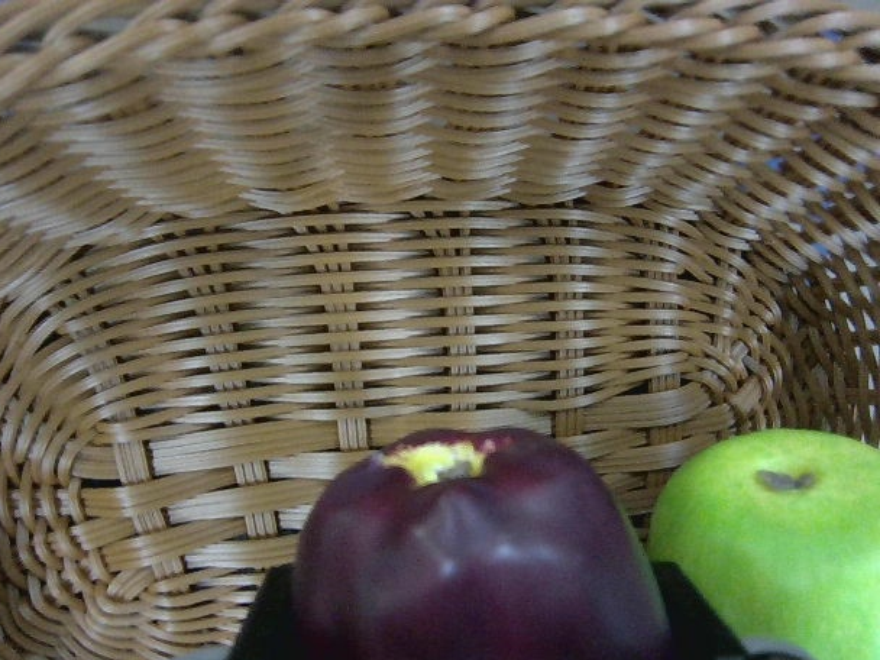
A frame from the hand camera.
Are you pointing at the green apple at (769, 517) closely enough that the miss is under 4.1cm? no
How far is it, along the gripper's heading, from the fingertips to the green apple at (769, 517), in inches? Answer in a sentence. The approach-axis offset between the TCP and the green apple at (769, 517) is 0.5in.
